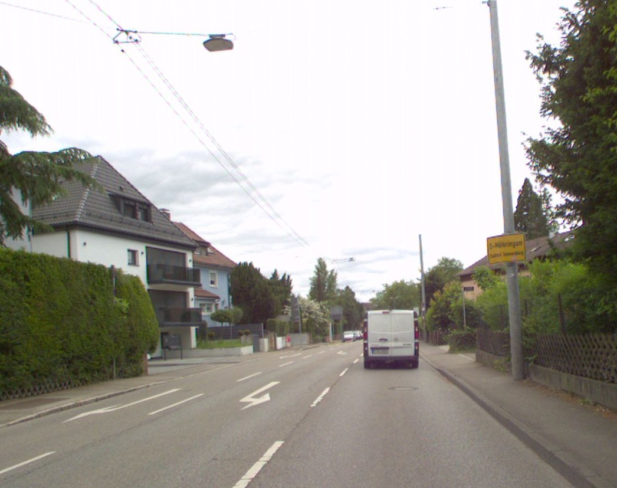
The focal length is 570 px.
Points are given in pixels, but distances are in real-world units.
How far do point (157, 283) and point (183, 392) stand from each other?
22.7m

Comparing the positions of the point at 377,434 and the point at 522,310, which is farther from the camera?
the point at 522,310

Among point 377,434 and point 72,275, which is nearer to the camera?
point 377,434

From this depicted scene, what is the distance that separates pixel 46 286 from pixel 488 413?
474 inches

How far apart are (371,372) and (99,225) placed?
21.3m

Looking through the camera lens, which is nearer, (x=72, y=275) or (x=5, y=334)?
(x=5, y=334)

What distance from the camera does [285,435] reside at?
24.8ft

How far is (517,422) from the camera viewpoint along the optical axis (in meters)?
7.06

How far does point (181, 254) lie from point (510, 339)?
29459mm

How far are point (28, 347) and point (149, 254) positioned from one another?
904 inches

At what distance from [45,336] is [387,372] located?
9149 mm

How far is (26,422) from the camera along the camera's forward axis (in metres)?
11.6

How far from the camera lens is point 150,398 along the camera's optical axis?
1341cm

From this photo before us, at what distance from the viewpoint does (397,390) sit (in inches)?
471

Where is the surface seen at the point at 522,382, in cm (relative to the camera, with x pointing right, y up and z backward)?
(446, -284, -1118)

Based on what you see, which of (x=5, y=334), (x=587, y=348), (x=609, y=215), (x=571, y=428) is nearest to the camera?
(x=571, y=428)

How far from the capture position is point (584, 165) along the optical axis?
24.6ft

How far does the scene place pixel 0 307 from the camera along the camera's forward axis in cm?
1406

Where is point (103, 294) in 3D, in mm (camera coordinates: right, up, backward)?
(-6187, -1647, -18433)

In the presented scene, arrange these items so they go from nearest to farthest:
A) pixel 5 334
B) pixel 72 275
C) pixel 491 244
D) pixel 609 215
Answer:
pixel 609 215, pixel 491 244, pixel 5 334, pixel 72 275

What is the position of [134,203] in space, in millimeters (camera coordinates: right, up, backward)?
(-10362, 2208, -36998)

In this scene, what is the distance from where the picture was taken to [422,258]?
147ft

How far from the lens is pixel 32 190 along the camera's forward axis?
21877 millimetres
